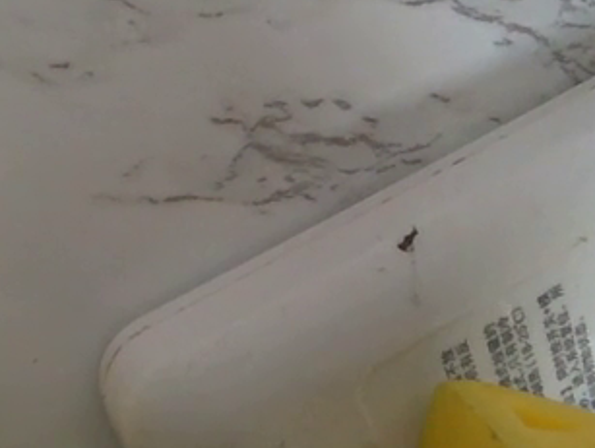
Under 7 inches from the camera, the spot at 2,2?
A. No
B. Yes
B.
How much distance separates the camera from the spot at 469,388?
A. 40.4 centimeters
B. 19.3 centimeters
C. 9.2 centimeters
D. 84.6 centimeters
C.
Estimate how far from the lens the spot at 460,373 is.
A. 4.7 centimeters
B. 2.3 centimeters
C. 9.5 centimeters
C.
